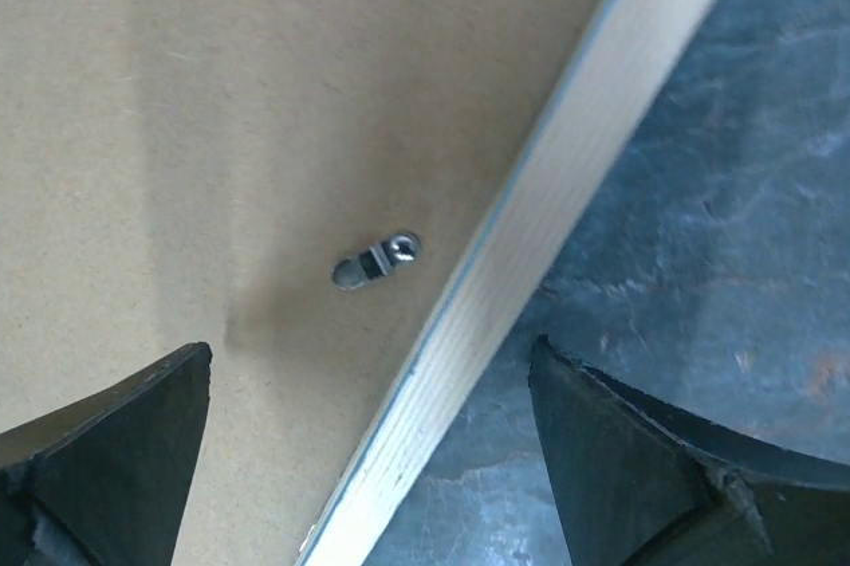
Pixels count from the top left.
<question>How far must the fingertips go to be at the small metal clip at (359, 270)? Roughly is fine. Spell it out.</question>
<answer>two centimetres</answer>
